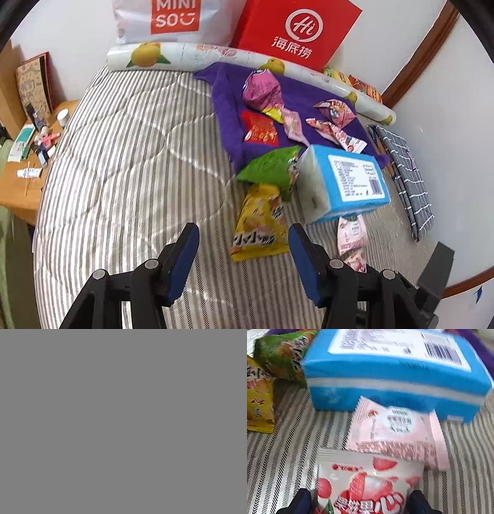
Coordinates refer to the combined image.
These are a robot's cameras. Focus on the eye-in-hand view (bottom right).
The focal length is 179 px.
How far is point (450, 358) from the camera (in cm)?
12.1
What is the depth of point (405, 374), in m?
0.124
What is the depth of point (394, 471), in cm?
10.8
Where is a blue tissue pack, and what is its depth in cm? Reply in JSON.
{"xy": [394, 366], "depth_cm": 12.0}
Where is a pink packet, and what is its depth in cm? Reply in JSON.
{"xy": [396, 432], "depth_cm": 12.9}
